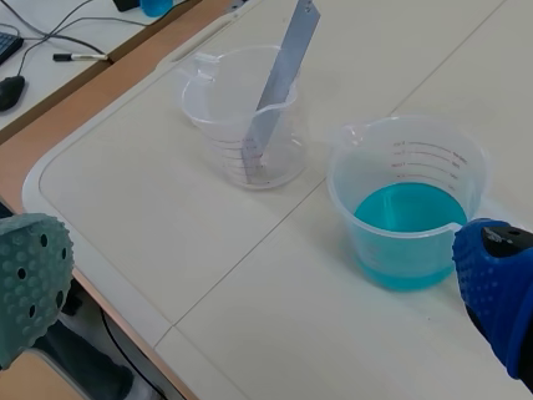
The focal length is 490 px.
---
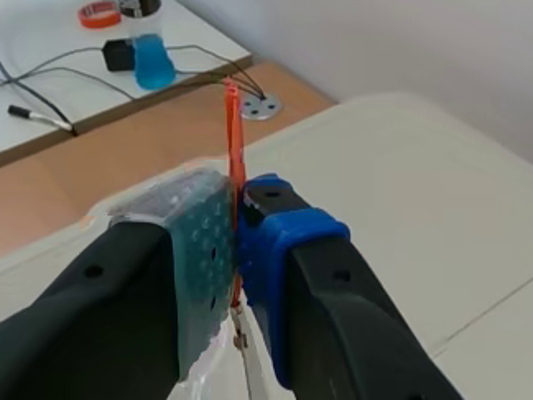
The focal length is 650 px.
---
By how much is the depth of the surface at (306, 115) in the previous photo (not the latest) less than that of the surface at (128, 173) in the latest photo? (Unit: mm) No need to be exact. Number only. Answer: 490
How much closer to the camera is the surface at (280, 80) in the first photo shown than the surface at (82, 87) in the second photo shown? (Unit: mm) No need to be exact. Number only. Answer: 753
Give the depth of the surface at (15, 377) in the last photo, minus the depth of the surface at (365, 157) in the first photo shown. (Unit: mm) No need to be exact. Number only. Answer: -252
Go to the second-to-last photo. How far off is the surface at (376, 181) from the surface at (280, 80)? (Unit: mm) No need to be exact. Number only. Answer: 114
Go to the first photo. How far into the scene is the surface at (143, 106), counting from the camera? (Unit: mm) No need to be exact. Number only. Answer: 542
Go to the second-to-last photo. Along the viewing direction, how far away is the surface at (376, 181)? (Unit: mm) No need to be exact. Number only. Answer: 335
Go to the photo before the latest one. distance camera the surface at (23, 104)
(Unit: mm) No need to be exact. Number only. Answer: 1011
